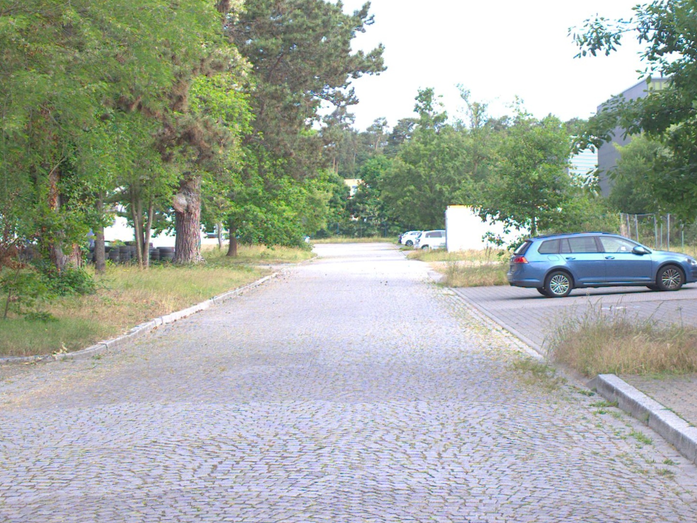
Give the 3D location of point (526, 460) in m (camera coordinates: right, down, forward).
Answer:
(1.21, 1.35, 11.35)

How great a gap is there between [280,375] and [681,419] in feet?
19.8

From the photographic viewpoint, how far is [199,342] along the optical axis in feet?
79.2

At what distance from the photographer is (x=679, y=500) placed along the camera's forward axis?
31.8 feet

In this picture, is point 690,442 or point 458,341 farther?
point 458,341

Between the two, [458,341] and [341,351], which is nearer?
[341,351]

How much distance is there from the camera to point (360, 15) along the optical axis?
195ft

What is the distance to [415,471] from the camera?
10.7m

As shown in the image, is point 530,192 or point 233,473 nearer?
point 233,473

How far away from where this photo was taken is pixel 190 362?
20123 millimetres

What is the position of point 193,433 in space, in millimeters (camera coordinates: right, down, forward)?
(-1189, 1314, 12770)

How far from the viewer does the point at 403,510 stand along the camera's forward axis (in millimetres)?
9259

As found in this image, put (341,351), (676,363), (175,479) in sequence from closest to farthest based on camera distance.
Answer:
(175,479), (676,363), (341,351)

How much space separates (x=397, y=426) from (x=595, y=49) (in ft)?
22.8

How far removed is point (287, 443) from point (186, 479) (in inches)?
66.1

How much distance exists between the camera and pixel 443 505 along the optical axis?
9513 millimetres

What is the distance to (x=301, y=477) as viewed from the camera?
10.4 m

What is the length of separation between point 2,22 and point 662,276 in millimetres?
22291

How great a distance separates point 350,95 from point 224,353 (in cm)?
4391

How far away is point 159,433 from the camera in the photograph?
12.8 metres

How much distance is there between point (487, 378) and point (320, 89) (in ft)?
124

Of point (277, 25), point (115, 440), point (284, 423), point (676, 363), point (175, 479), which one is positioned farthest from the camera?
point (277, 25)

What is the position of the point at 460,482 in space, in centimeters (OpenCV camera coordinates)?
(70, 136, 1030)
